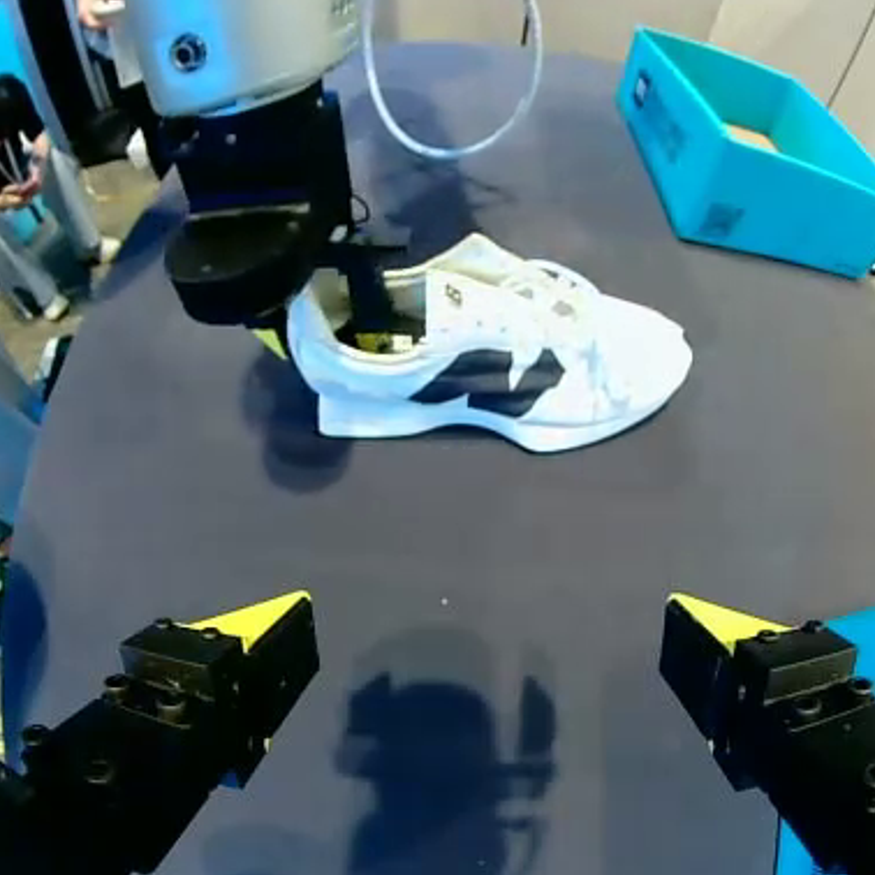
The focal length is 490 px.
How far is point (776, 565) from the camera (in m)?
0.33
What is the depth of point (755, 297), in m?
0.46
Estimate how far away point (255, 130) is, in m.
0.16
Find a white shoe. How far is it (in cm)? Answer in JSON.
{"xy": [505, 369], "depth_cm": 30.0}
